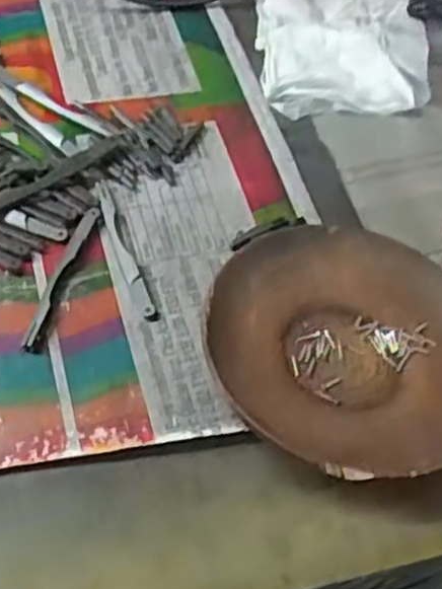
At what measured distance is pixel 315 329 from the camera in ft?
1.061

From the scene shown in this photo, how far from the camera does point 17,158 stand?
36.7cm

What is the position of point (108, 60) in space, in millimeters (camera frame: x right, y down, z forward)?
(-60, -123, 430)

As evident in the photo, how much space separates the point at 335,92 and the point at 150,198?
124 millimetres

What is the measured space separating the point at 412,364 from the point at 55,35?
0.263 metres

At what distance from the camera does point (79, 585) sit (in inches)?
9.84

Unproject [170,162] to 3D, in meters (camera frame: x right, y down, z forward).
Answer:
(-0.024, -0.062, 0.382)

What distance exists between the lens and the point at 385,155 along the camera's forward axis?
41.3 cm

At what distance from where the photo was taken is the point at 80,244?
13.43 inches

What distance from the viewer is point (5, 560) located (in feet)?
0.824

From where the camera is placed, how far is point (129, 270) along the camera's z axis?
337 millimetres

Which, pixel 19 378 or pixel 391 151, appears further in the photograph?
pixel 391 151

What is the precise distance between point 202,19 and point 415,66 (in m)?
0.121

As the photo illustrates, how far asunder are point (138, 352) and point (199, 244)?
0.216ft

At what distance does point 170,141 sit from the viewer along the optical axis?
0.388m

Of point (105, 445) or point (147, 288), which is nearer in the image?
point (105, 445)

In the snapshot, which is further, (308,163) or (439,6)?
(439,6)

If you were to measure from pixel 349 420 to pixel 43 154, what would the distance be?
7.40 inches

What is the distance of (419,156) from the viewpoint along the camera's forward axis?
1.356ft

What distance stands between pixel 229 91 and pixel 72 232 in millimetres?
129

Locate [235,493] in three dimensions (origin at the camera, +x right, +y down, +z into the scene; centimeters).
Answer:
(0.5, 7.2, 28.0)

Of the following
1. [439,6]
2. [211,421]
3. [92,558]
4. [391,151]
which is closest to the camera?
[92,558]

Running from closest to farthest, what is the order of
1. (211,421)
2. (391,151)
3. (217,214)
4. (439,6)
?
1. (211,421)
2. (217,214)
3. (391,151)
4. (439,6)
